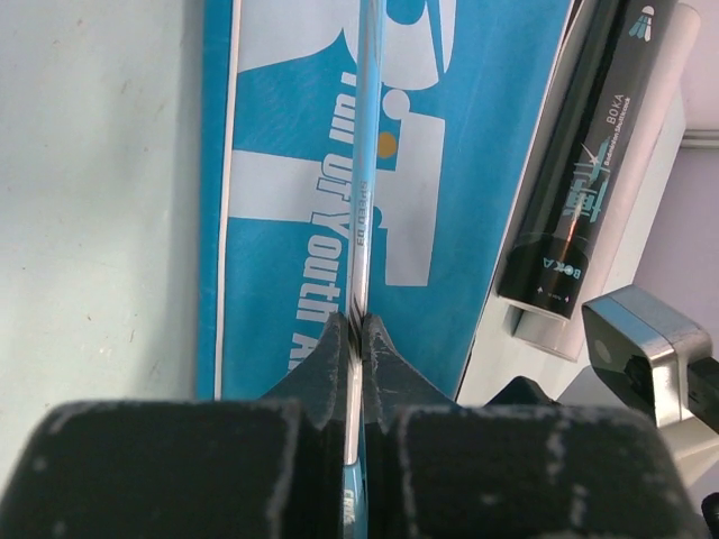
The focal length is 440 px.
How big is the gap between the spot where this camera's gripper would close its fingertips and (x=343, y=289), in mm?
57

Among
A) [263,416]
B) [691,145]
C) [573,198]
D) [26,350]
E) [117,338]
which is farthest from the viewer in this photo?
[691,145]

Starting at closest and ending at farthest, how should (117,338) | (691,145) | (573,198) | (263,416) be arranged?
(263,416)
(117,338)
(573,198)
(691,145)

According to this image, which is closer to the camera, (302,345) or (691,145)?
(302,345)

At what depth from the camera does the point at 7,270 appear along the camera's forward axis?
0.152 meters

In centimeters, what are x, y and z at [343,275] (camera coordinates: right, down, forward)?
(-0.9, 0.1, 20.4)

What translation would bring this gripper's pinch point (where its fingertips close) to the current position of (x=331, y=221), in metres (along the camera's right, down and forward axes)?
(-0.012, -0.041, 0.051)

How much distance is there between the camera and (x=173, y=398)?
208 millimetres

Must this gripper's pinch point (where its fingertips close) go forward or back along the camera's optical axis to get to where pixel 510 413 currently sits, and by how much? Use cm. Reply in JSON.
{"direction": "back", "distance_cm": 11.5}

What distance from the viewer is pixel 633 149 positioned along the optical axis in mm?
428

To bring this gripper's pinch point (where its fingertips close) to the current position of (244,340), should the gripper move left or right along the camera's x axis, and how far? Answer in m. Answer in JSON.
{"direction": "left", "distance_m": 0.050}

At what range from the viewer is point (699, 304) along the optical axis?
2.481 ft

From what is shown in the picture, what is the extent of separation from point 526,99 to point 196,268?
19.0 cm

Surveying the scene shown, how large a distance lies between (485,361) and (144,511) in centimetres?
43.6

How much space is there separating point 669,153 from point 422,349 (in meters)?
0.760

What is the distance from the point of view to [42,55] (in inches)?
5.72

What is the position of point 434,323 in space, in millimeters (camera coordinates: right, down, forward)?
(37, 26, 228)

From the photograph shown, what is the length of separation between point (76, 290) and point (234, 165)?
78mm

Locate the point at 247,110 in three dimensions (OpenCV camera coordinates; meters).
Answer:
(-0.047, -0.066, 0.177)

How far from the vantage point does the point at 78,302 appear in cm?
17.0

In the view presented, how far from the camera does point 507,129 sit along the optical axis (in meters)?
0.229

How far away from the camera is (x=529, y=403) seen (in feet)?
0.620

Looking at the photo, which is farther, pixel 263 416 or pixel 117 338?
pixel 117 338

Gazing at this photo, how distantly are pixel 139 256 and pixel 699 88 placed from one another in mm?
871

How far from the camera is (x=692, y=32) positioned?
451 millimetres

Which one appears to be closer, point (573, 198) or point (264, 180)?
point (264, 180)
